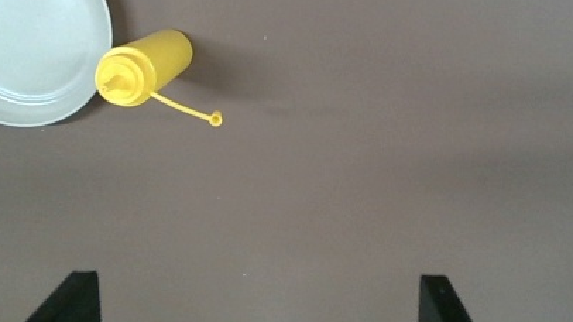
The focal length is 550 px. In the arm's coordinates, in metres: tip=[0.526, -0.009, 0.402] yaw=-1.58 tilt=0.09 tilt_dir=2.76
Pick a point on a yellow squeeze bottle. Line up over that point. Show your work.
Yellow squeeze bottle: at (141, 68)
Going straight down, the gripper lands at: (298, 68)
Error right in the image ≈ -0.112 m
Error up in the image ≈ 0.026 m
Image right, in the arm's axes = (cos(yaw), sin(yaw)) = (cos(-1.58), sin(-1.58)) = (-0.009, -1.000)
Image up, in the arm's axes = (-sin(yaw), cos(yaw)) = (1.000, -0.009)
Move = error right · image right + error up · image up = -0.112 · (-0.009, -1.000) + 0.026 · (1.000, -0.009) = (0.027, 0.112) m
New position = tip + move = (0.526, -0.009) + (0.027, 0.112) = (0.553, 0.103) m
Distance to move = √(0.027² + 0.112²) = 0.115 m
Already lined up (within 0.02 m)? 0.115 ≥ 0.02, so no
